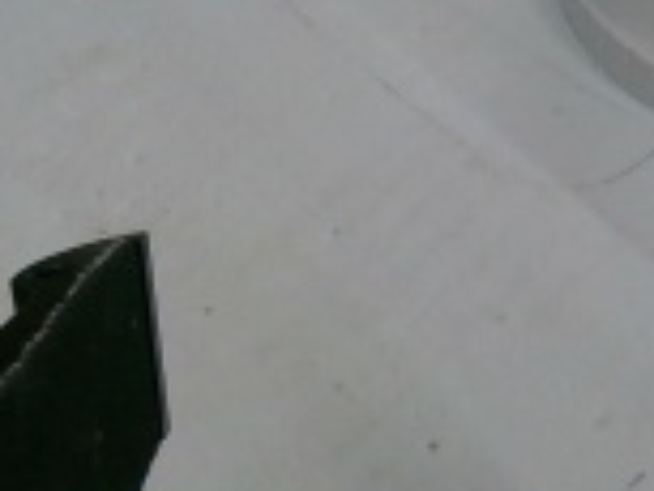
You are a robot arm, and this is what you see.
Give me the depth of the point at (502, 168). 243 millimetres
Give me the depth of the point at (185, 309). 237 millimetres
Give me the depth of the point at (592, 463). 196 millimetres
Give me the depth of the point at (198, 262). 244 millimetres
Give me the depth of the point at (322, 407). 215 millimetres
